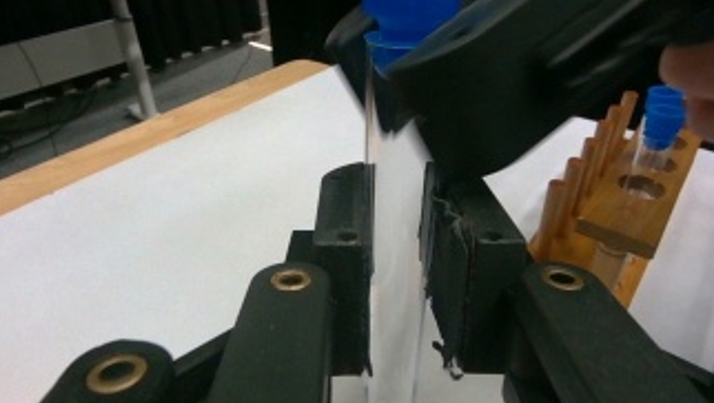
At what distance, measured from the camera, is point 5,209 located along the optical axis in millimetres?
408

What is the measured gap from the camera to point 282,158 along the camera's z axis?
43.9 cm

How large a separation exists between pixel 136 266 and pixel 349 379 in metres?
0.169

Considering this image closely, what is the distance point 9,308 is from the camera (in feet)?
0.970

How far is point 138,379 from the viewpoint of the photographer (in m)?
0.057

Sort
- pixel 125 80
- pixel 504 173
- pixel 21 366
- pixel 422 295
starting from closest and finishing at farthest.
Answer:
pixel 422 295
pixel 21 366
pixel 504 173
pixel 125 80

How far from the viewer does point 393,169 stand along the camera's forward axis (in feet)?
0.247

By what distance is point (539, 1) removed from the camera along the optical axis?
0.224 ft

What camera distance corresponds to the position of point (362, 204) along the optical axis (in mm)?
86

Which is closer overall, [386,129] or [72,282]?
[386,129]

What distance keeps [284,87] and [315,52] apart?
93.3 centimetres

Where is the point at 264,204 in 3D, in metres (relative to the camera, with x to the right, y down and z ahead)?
(-0.073, 0.002, 0.383)

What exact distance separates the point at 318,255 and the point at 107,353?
1.27 inches

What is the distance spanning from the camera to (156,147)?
45.5 cm

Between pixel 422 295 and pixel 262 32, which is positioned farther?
pixel 262 32

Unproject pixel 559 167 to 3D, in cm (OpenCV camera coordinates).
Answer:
(18.0, -3.1, 42.6)

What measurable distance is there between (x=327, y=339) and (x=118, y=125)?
6.585 feet

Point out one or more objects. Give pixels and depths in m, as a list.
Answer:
- test tube (393,288): 0.090 m
